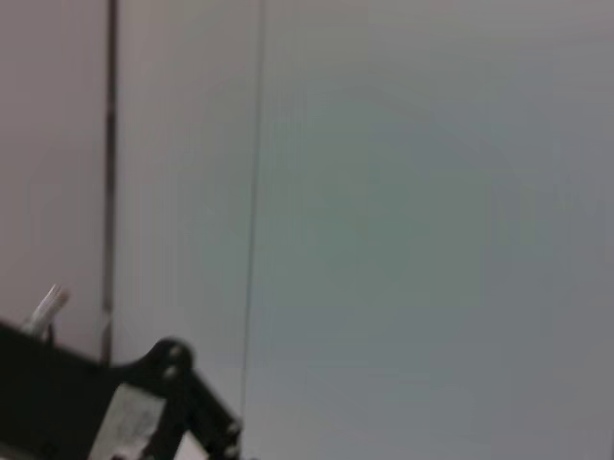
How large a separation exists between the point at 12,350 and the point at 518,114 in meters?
0.307

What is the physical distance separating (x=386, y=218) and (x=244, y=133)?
205 mm

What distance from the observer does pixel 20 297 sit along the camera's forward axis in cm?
79.0

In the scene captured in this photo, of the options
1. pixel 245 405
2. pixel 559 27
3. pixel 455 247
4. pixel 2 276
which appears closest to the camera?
pixel 559 27

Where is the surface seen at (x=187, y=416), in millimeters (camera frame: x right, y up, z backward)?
(-42, -61, -193)

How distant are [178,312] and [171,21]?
350 mm

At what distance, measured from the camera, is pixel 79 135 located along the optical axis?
799 millimetres

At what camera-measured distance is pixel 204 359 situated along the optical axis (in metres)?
0.687

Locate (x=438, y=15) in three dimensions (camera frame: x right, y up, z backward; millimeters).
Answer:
(86, 148, -403)

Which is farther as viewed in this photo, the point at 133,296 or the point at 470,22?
the point at 133,296

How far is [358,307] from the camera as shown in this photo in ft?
1.604

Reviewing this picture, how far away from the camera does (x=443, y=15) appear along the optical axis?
0.400 meters

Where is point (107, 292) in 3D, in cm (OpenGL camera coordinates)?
(-30.7, -9.2, -87.2)

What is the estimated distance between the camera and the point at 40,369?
0.614 feet

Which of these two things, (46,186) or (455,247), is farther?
(46,186)

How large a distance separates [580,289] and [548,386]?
2.60 inches

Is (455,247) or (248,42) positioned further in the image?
(248,42)

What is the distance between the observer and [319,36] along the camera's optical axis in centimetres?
49.5

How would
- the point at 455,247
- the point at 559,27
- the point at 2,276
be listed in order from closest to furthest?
the point at 559,27, the point at 455,247, the point at 2,276

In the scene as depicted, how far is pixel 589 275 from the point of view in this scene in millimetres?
338

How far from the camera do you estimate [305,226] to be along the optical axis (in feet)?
1.744

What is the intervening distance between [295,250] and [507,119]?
24.0 centimetres

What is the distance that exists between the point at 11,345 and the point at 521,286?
11.63 inches
